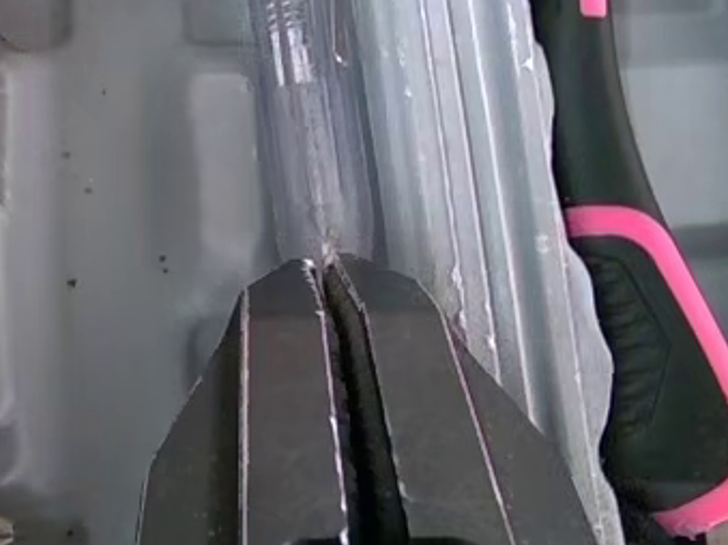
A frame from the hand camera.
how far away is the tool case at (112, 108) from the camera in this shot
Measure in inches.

4 inches

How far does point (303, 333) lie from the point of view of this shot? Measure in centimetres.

8 centimetres

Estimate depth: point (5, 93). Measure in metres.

0.11 metres

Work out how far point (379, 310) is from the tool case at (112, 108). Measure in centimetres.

5 centimetres

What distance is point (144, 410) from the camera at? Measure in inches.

4 inches

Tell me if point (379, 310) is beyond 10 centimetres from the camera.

no

